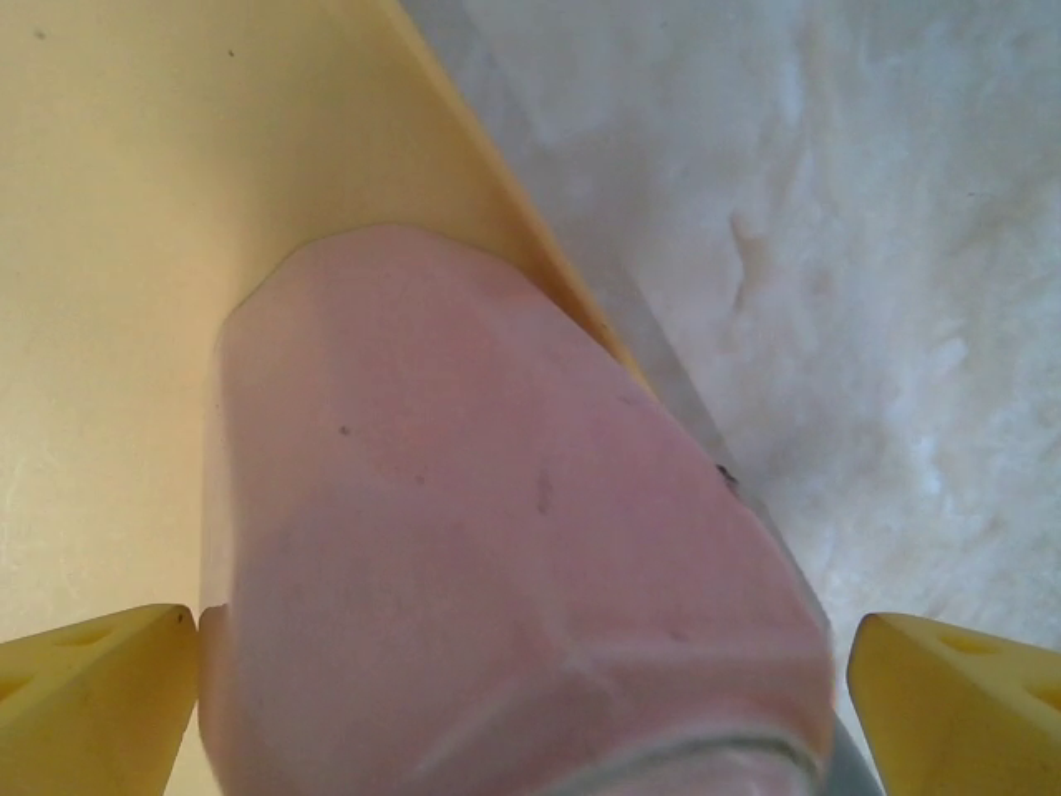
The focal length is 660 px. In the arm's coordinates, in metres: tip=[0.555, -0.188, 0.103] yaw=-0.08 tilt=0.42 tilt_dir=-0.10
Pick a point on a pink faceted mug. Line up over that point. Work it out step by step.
Pink faceted mug: at (488, 584)
Spot straight below the gripper: (393, 412)
Error right in the picture ≈ -0.013 m, ignoring height (the point only appears right of the landing spot because of the viewpoint)
Error up in the picture ≈ 0.032 m, ignoring height (the point only appears below the landing spot because of the viewpoint)
Picture right, in the arm's axes = (cos(yaw), sin(yaw)) = (cos(-0.08), sin(-0.08)) = (0.997, -0.080)
Picture up, in the arm's axes = (-sin(yaw), cos(yaw)) = (0.080, 0.997)
Move = error right × picture right + error up × picture up = -0.013 × (0.997, -0.080) + 0.032 × (0.080, 0.997) = (-0.010, 0.033) m
Goal = tip + move = (0.555, -0.188) + (-0.010, 0.033) = (0.545, -0.155) m
Distance to move = √((-0.010)² + 0.033²) = 0.034 m
Lined up before the move (within 0.02 m)? 0.034 ≥ 0.02, so no
